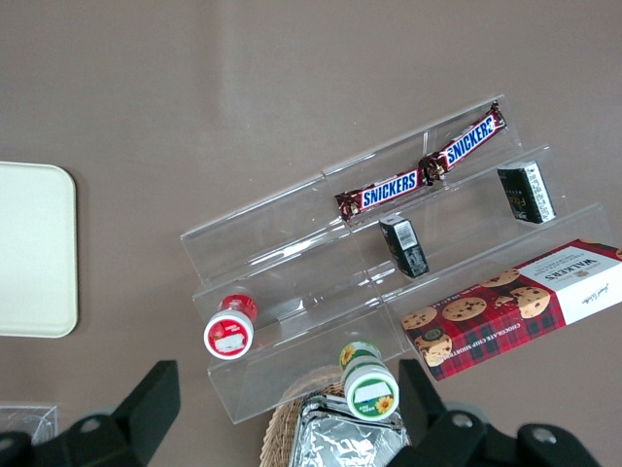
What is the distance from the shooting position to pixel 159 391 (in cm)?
12.4

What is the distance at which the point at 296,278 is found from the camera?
583 mm

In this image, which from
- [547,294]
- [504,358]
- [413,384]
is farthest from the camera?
[504,358]

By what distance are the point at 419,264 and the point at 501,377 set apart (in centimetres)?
30.5

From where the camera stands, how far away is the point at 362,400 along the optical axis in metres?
0.340

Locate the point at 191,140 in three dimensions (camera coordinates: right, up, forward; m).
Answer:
(-0.178, 0.128, 0.550)

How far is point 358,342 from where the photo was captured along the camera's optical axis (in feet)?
1.296

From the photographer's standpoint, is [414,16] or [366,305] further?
[414,16]

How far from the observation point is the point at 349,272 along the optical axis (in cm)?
58.7

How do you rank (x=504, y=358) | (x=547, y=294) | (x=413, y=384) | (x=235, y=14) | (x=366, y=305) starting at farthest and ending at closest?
(x=504, y=358) > (x=235, y=14) > (x=366, y=305) > (x=547, y=294) > (x=413, y=384)

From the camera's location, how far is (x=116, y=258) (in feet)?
1.855

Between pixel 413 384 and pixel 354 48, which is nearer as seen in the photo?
pixel 413 384

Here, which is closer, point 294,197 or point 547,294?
point 547,294

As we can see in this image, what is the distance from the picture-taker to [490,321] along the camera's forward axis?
0.368 m

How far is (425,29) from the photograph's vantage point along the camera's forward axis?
549mm

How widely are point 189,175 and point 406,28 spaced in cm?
37.2

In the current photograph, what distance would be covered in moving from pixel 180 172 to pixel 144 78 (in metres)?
0.136

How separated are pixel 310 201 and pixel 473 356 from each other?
302 mm

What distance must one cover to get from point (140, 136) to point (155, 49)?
0.121m

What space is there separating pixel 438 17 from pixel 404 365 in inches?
22.11

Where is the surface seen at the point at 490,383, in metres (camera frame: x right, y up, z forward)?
(0.276, -0.244, 0.618)

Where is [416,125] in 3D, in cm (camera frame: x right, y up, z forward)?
(14.6, 15.3, 56.6)

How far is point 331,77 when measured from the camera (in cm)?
54.9
